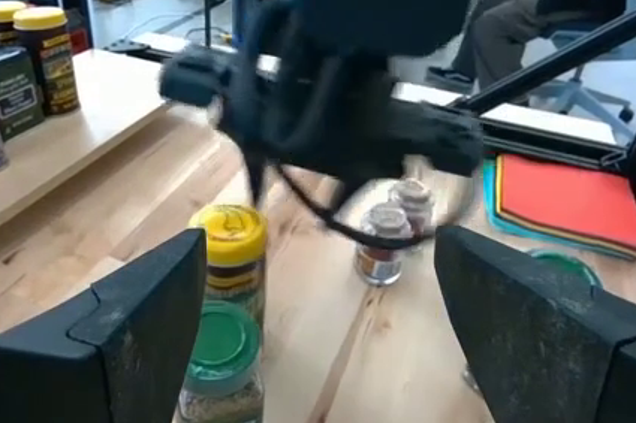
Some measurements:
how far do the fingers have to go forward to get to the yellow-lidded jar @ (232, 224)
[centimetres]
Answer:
16.8
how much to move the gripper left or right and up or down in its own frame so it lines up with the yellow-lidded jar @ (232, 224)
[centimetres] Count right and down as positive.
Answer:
[-3.4, 8.0]
